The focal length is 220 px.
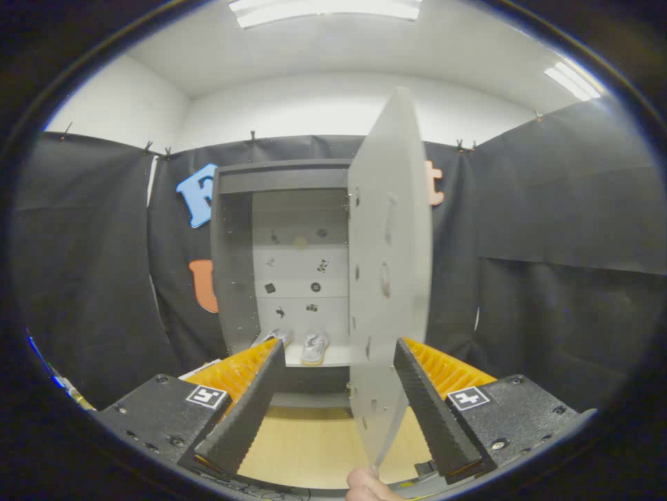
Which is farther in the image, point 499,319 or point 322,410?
point 499,319

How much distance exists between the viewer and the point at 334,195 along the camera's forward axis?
0.819m

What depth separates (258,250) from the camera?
80.0cm

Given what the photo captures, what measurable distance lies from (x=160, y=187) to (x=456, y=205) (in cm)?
162.1

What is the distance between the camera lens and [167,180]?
91.8cm

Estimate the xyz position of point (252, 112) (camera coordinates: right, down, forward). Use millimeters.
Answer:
(-529, -1025, 1105)

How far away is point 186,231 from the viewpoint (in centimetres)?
93.7

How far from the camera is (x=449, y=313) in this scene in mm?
1042

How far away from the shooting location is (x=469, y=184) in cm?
102.7

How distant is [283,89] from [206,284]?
1500mm

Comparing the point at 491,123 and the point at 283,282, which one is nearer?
the point at 283,282

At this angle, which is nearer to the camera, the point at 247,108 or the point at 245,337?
the point at 245,337

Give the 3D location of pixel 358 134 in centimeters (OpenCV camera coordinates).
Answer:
(13.6, -75.2, 110.2)

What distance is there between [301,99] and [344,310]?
1434 mm

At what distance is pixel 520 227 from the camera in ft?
2.475

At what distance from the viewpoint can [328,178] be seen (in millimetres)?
493

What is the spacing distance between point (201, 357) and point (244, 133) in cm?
149.0

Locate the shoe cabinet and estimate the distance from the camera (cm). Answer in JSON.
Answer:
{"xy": [234, 264], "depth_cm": 63.9}
